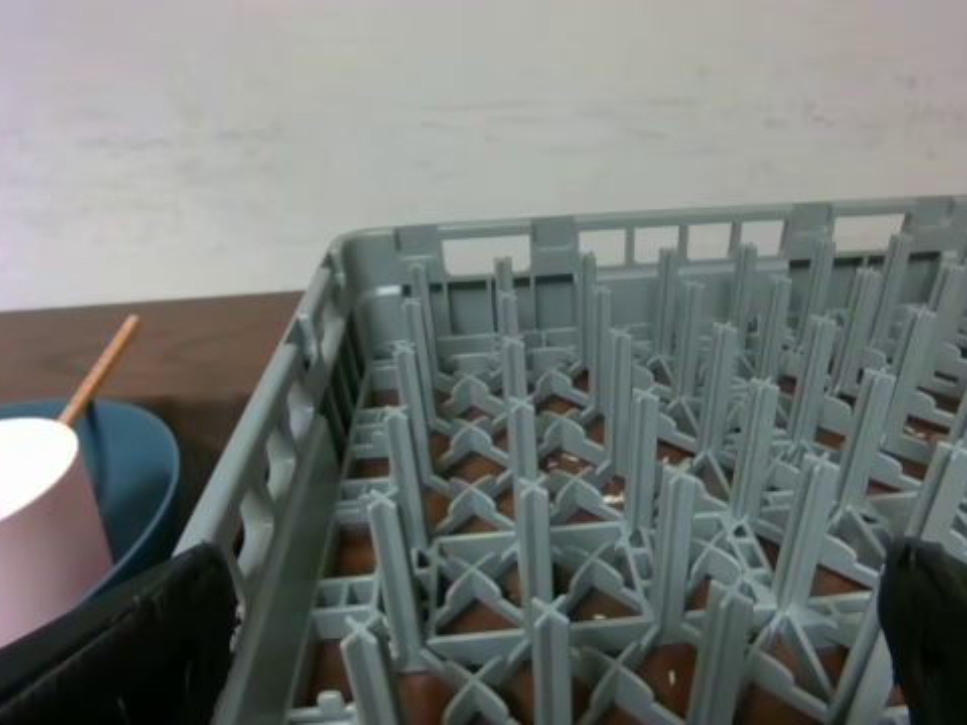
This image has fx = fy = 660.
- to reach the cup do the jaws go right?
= No.
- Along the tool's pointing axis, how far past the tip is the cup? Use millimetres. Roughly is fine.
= 106
